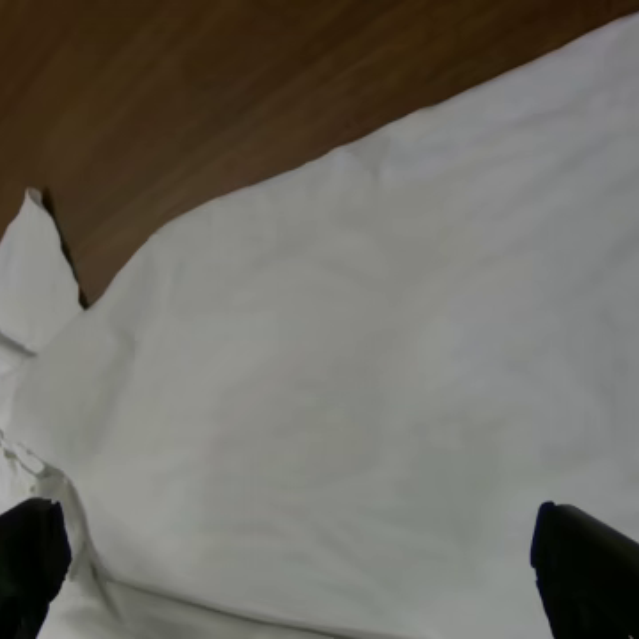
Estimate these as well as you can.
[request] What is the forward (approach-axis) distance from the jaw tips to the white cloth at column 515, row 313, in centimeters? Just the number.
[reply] 14.2
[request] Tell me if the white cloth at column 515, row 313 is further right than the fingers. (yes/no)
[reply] Yes
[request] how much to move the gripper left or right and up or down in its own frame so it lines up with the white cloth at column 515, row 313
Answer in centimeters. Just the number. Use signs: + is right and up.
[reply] (8.6, -2.4)
